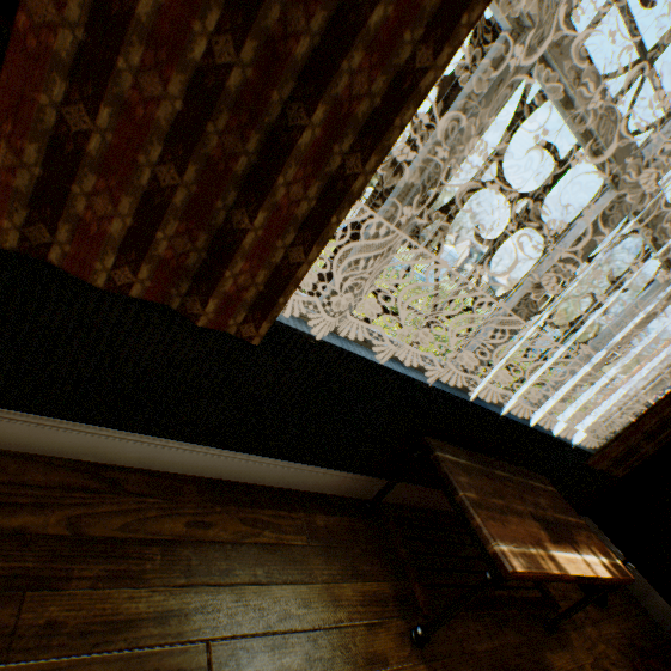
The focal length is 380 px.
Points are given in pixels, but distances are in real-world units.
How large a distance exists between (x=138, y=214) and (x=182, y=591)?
111 cm

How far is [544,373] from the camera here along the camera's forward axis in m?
2.71

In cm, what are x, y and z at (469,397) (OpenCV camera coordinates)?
(68, 32, 196)

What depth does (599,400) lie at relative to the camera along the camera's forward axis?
2224cm

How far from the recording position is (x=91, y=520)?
117 centimetres

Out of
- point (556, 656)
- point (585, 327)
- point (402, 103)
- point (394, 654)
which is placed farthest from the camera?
point (585, 327)

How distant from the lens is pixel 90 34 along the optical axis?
0.70 metres

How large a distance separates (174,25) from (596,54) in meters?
69.5

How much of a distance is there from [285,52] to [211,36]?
0.50 feet

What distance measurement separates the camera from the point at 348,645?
1.35 meters

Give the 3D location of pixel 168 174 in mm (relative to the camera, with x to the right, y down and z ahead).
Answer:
(-367, -353, 839)

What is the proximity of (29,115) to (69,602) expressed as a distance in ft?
3.80

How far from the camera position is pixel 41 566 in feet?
3.30

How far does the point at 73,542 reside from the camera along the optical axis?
110 cm

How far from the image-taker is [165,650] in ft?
3.35

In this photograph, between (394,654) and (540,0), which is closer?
(540,0)

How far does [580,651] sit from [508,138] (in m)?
2.73

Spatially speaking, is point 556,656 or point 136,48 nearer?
point 136,48

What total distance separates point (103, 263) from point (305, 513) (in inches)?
53.7

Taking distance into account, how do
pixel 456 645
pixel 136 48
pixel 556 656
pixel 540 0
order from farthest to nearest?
1. pixel 556 656
2. pixel 456 645
3. pixel 540 0
4. pixel 136 48

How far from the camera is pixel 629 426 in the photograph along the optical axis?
2.51 metres

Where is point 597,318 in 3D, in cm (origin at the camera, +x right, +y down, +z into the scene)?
(3880, -245, 5766)

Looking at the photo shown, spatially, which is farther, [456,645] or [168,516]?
[456,645]
